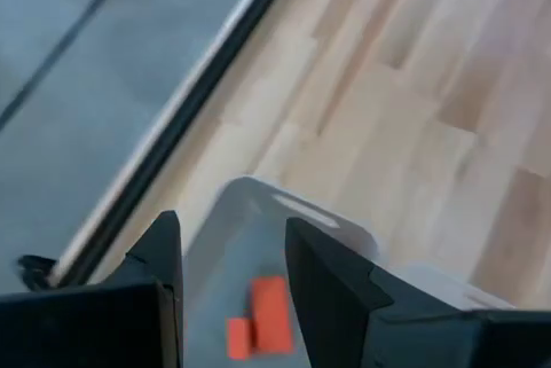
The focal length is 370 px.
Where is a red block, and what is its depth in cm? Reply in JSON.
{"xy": [274, 336], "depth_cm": 31.6}
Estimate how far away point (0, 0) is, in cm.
205.8
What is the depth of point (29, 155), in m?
1.592
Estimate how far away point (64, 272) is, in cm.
39.5
